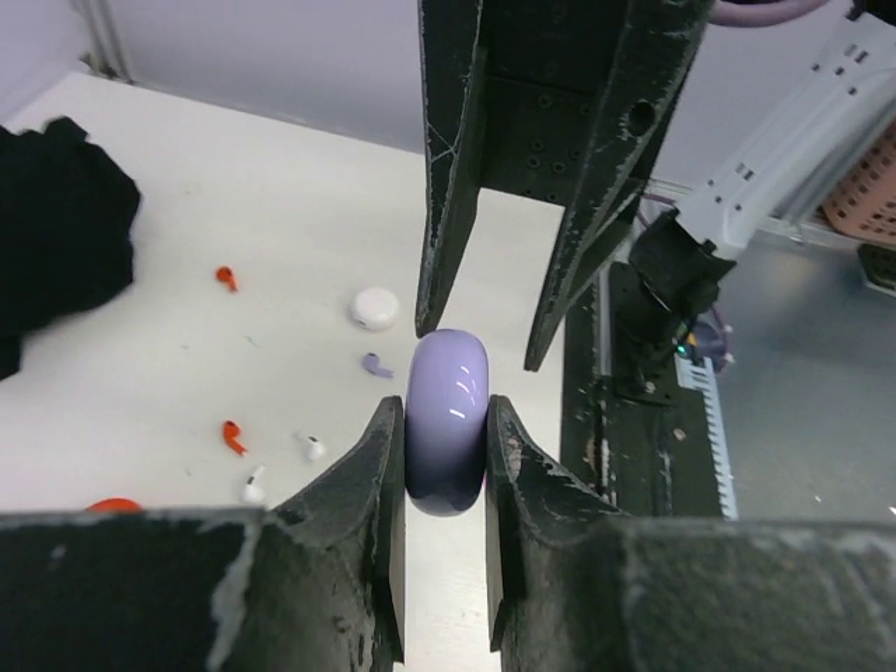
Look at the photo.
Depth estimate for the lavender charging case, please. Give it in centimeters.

12cm

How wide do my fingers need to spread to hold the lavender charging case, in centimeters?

2cm

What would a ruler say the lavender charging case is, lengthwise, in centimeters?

4cm

